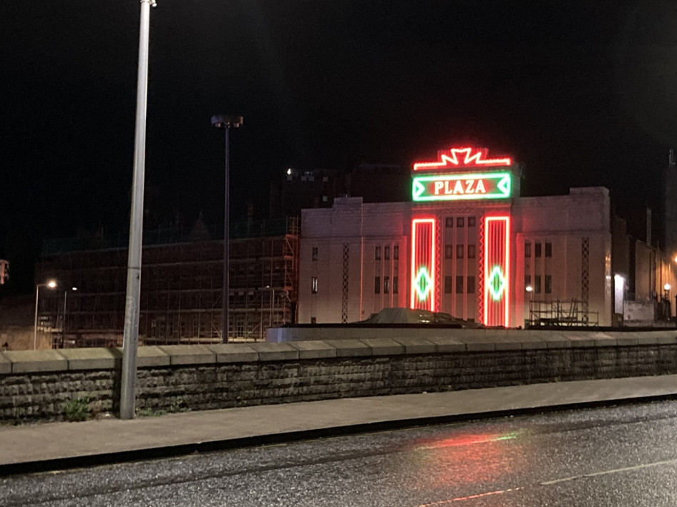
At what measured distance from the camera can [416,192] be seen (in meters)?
60.4

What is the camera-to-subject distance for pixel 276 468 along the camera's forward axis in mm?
9916

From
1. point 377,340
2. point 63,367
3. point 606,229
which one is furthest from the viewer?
point 606,229

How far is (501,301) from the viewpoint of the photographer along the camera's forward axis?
57504 millimetres

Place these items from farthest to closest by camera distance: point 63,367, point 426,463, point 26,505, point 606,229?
point 606,229 > point 63,367 > point 426,463 > point 26,505

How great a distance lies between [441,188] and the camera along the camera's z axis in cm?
5950

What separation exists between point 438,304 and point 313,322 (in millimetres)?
9437

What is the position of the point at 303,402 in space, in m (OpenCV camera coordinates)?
(-0.66, 2.85, 15.79)

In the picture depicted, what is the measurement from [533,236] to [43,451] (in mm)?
49758

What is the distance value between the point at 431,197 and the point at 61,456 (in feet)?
168

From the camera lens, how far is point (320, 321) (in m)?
62.4

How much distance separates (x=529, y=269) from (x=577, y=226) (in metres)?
4.41

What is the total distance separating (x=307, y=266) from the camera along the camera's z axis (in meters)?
63.6

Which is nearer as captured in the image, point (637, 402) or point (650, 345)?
point (637, 402)

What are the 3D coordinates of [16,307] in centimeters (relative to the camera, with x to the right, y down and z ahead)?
(-3067, 512, 7898)

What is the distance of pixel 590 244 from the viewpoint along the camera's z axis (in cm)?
5477

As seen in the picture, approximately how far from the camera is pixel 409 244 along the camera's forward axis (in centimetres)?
6081

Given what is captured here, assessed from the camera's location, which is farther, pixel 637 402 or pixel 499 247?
pixel 499 247

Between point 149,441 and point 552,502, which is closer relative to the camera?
point 552,502

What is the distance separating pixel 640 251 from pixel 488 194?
17.4 metres

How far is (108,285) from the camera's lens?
7534 centimetres

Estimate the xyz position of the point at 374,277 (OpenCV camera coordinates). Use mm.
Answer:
(2693, 1813, 61863)

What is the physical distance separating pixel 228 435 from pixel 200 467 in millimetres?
1785
